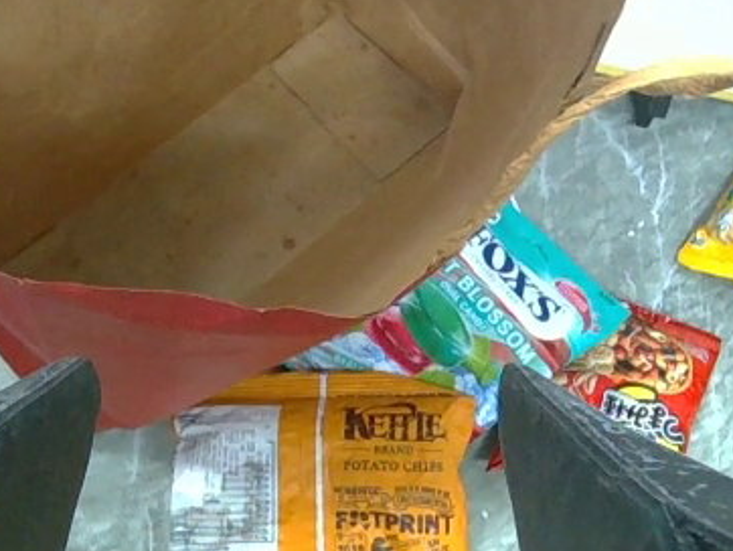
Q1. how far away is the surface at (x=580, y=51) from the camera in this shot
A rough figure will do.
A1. It's 28 cm away.

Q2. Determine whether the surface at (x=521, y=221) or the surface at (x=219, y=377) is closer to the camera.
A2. The surface at (x=219, y=377) is the nearer one.

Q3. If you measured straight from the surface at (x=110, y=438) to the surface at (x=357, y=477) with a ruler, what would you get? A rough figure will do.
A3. Looks like 30 cm.

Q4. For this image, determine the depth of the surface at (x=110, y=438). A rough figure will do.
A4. Close to 13 cm.

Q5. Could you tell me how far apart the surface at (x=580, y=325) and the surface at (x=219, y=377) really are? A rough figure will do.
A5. They're about 27 cm apart.

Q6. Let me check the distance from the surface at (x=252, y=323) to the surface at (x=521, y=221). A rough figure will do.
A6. About 31 cm, straight-line.

